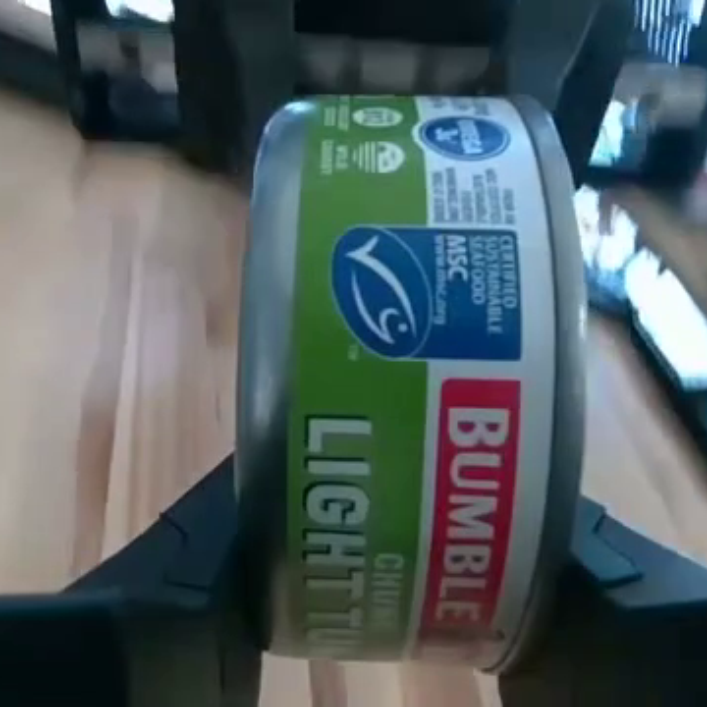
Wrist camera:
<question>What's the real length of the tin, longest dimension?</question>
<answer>About 7 cm, I think.</answer>
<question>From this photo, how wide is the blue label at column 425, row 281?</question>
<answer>About 2 cm, judging by the image.</answer>
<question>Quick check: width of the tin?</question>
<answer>Roughly 3 cm.</answer>
